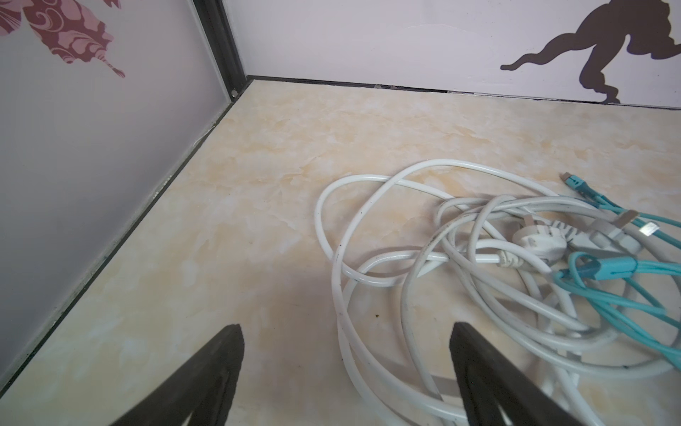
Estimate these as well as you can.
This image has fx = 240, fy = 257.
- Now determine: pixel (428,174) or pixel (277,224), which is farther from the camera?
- pixel (428,174)
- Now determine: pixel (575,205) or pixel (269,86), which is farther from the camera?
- pixel (269,86)
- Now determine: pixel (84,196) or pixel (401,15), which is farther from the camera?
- pixel (401,15)
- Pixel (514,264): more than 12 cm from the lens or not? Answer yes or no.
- yes
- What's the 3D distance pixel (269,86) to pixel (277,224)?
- 27.4 cm
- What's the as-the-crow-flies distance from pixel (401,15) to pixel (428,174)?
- 24.4 cm
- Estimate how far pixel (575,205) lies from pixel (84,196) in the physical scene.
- 48.3 cm
